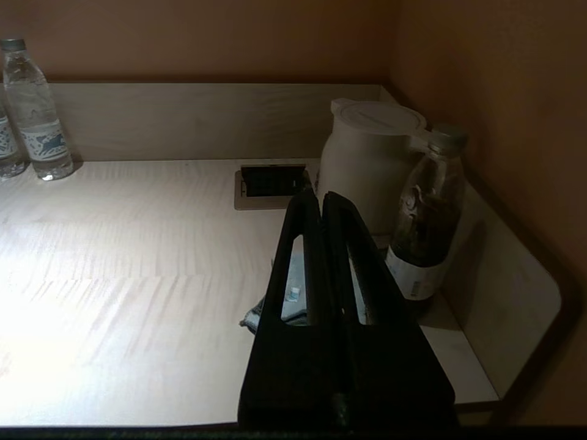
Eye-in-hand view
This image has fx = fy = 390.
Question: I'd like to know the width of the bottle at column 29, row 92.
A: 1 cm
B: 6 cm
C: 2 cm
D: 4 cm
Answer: B

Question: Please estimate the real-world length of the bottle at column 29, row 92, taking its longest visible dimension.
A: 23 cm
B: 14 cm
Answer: A

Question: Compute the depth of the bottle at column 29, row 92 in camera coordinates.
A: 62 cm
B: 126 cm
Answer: A

